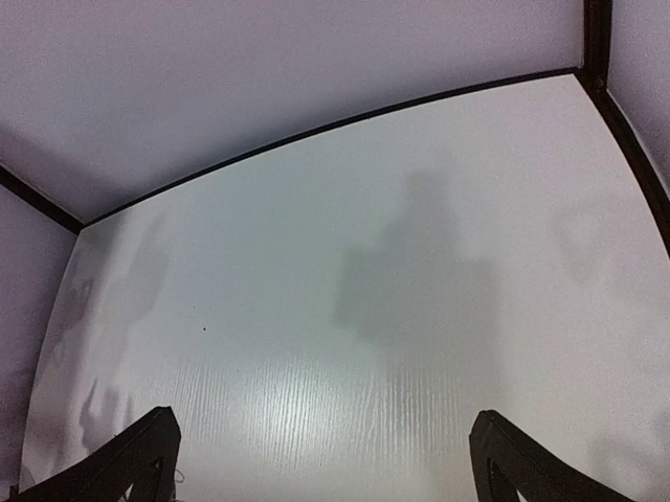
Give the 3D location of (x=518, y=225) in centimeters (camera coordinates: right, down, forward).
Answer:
(19.0, -2.6, 31.8)

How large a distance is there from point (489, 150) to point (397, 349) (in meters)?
0.248

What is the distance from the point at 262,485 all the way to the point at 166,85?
1.807ft

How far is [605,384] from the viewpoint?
21.5 centimetres

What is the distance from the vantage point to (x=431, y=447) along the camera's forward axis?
0.853ft

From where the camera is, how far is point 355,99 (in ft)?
1.639

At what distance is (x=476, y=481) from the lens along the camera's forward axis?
0.084 m

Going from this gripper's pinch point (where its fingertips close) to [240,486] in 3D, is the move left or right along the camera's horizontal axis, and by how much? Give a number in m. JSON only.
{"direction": "left", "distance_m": 0.089}

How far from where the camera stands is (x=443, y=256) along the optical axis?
341 mm

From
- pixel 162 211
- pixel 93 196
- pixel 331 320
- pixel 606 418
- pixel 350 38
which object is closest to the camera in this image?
pixel 606 418

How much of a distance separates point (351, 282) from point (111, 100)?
1.634ft

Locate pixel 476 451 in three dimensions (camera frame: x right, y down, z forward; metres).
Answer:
(0.045, 0.060, 0.089)

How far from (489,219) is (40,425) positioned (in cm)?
88.3

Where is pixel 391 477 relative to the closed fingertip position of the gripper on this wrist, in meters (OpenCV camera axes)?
(0.055, 0.141, 0.167)

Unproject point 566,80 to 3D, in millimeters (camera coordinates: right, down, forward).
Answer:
(320, -228, 363)

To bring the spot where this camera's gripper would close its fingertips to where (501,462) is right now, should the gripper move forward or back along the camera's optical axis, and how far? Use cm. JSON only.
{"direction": "back", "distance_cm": 2.0}

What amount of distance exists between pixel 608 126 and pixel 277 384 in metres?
0.482

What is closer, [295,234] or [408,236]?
[408,236]

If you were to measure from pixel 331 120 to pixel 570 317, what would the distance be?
435mm

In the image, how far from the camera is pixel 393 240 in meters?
0.376

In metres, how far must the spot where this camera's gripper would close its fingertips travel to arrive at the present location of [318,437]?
0.246

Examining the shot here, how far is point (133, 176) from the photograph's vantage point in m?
0.675

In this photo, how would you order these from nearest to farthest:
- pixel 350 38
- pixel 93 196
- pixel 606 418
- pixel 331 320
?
pixel 606 418 < pixel 331 320 < pixel 350 38 < pixel 93 196

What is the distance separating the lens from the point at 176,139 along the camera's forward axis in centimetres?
58.2

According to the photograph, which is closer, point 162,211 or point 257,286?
point 257,286

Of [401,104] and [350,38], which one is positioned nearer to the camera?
[350,38]

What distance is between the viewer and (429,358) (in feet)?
0.981
